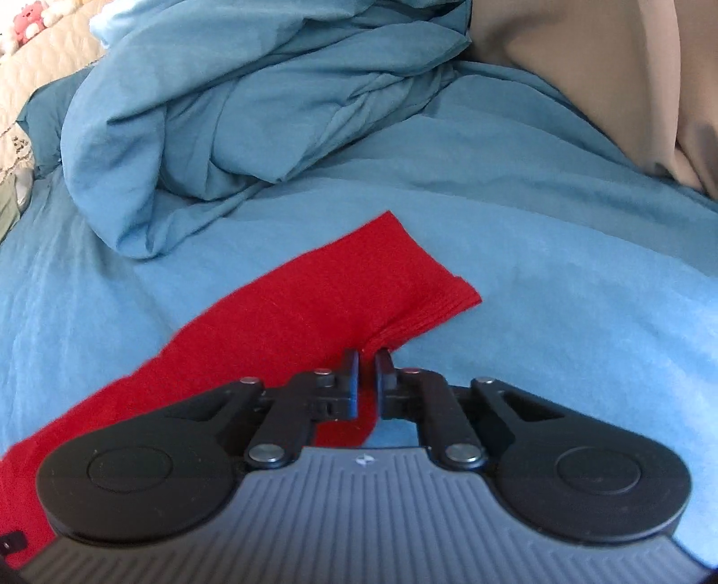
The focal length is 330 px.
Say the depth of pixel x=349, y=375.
10.3 centimetres
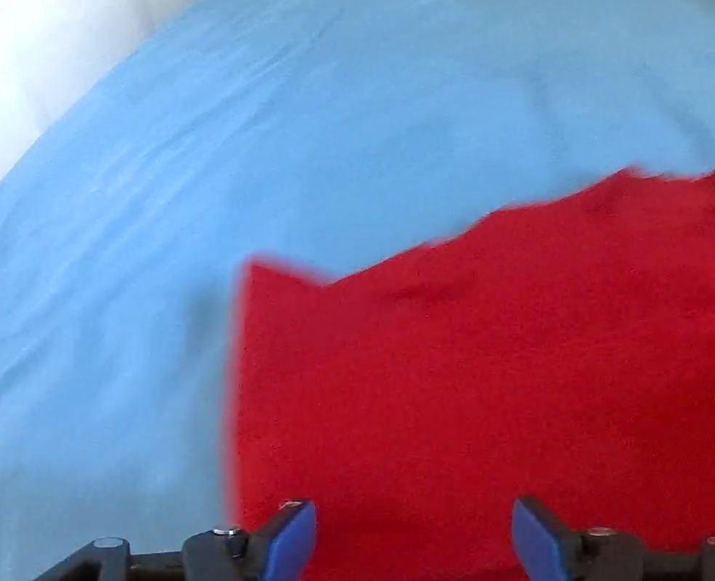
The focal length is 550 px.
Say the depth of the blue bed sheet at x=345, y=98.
46.6 centimetres
